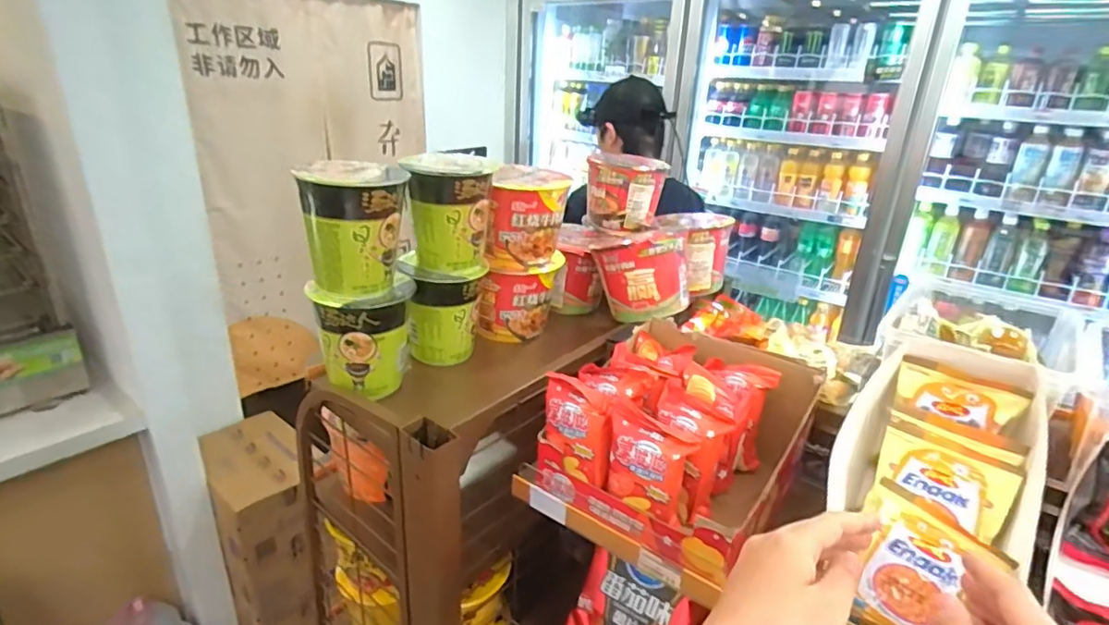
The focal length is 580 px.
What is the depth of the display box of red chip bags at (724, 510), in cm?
58.0
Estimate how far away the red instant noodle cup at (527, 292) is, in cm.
80.6
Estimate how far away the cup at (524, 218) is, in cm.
76.3
